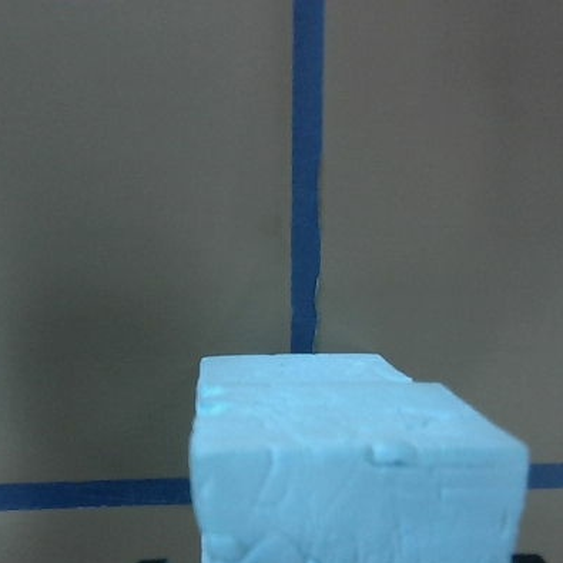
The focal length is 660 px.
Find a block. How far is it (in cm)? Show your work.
Location: (358, 498)
Opposite edges: (197, 519), (518, 519)
Apparent span = 518 - 197 = 321 px
True span ≈ 6.2 cm
Distance from the camera = focal length * true span / apparent span = 660 * 6.2 / 321 = 12.7 cm
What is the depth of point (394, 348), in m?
0.23
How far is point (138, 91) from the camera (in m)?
0.21
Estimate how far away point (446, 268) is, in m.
0.23
